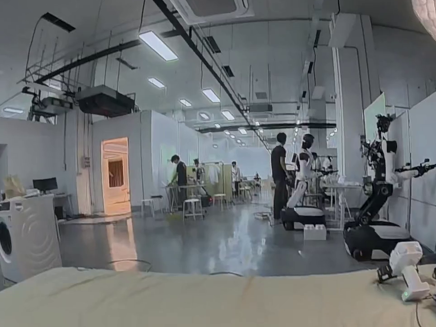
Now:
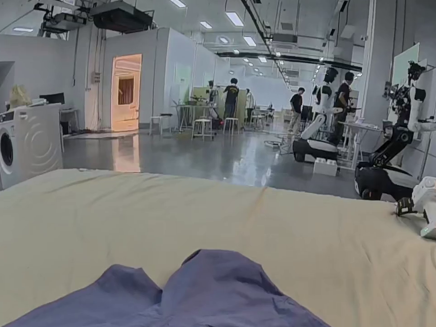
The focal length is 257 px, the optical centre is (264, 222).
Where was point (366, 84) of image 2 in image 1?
[342, 140]
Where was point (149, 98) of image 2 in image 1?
[138, 181]
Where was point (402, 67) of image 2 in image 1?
[372, 120]
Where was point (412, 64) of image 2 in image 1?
[380, 117]
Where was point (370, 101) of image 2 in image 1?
[349, 157]
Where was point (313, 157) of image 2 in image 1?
[301, 224]
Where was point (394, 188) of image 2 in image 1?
[383, 243]
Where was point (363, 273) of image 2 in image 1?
out of view
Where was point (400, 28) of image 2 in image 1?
[366, 78]
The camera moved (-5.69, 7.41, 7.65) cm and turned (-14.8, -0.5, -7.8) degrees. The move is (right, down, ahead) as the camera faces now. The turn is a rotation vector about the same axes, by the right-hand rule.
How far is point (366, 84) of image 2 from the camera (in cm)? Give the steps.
Match in image 1: (342, 140)
Lens distortion: too large to triangulate
Depth ≈ 483.8 cm
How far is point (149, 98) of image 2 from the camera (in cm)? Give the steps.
Match in image 1: (138, 181)
Lens distortion: too large to triangulate
Depth ≈ 601.6 cm
